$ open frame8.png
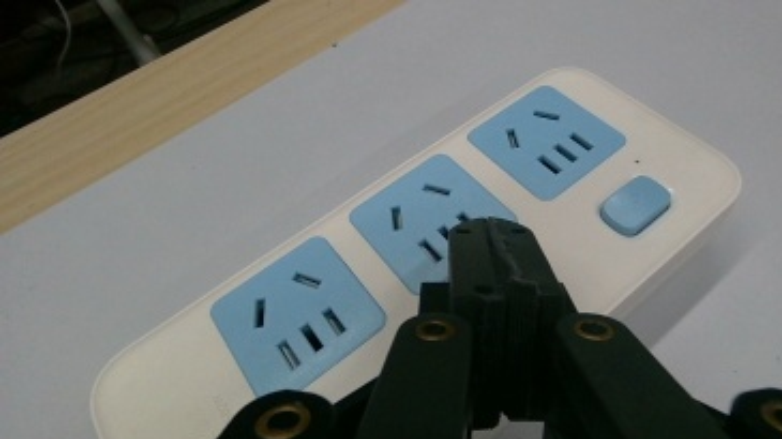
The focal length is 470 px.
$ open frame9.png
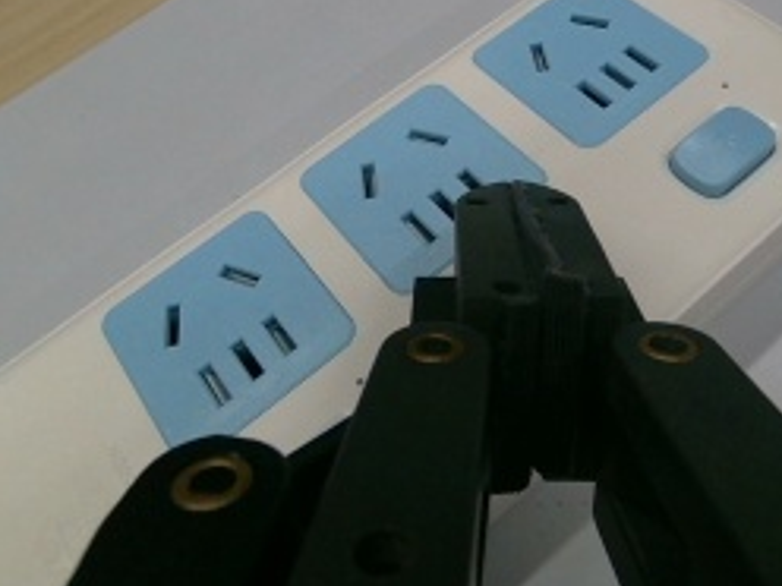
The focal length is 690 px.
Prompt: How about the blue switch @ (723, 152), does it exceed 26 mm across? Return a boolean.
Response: False

